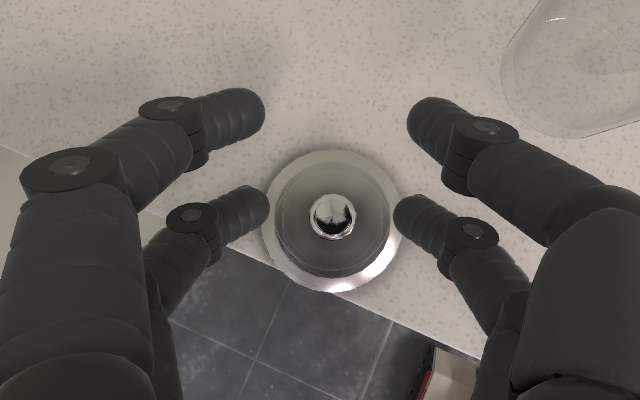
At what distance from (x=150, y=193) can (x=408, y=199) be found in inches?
3.38

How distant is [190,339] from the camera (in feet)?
3.51

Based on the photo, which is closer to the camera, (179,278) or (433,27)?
(179,278)

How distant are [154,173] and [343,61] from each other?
0.14 m

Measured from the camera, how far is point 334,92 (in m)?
0.20

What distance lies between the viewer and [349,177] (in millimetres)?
185

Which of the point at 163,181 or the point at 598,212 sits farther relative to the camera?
the point at 163,181

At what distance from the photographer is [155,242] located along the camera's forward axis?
117 mm

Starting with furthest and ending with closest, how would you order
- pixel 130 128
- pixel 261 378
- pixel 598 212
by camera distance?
pixel 261 378 > pixel 130 128 > pixel 598 212

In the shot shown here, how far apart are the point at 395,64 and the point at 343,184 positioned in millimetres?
68

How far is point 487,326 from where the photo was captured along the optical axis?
0.346ft

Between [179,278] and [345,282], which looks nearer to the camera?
[179,278]

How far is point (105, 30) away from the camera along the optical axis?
0.20 metres

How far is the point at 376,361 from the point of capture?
3.462ft

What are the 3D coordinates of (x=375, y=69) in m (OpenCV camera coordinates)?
(0.028, -0.066, 0.199)

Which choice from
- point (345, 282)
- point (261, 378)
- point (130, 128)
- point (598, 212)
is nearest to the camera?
point (598, 212)

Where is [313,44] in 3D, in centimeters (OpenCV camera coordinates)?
(-0.3, -7.9, 20.1)

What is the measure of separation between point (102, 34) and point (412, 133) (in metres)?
0.18

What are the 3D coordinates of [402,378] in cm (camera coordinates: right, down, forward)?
(21.9, 47.5, 104.9)

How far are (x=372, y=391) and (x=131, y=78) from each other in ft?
3.44

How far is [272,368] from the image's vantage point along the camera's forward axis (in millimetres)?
1058

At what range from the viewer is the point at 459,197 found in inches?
7.50

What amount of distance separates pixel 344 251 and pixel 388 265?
0.02 metres
